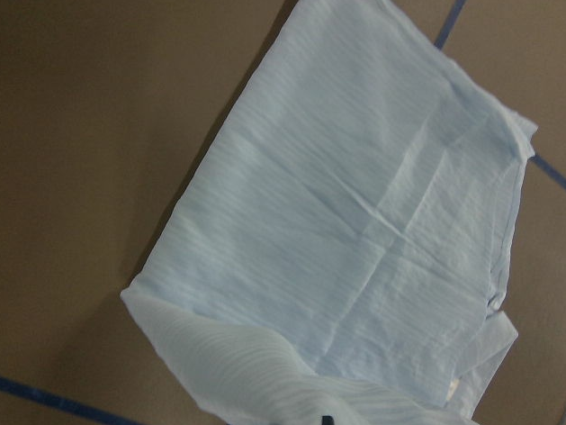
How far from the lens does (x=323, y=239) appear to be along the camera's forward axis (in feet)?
1.226

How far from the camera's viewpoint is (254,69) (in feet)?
1.119

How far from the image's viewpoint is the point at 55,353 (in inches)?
12.55

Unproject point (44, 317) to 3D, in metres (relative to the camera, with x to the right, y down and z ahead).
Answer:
(-0.179, 0.079, 0.314)

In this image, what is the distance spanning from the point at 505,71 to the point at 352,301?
0.273 meters

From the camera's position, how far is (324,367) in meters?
0.391

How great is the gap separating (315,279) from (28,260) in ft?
0.748

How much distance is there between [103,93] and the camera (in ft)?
1.010

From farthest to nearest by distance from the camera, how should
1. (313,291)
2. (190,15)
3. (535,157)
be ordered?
(535,157) > (313,291) > (190,15)

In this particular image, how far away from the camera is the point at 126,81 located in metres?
0.312

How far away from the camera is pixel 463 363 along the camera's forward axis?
445 mm

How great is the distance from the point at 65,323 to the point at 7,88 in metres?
0.175

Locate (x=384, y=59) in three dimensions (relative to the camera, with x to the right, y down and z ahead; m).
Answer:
(0.091, -0.136, 0.375)

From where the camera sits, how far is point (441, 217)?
41.4cm

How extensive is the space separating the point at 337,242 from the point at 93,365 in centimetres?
22.5

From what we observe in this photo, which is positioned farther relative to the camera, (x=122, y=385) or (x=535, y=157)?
(x=535, y=157)

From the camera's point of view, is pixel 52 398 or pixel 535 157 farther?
pixel 535 157

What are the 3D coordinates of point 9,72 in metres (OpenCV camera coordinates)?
(-0.189, -0.097, 0.288)

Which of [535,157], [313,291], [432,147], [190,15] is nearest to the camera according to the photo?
[190,15]

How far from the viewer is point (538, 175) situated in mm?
446

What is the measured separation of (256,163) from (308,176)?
0.049 metres

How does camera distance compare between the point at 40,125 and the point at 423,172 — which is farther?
the point at 423,172

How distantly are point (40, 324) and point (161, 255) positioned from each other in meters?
0.101
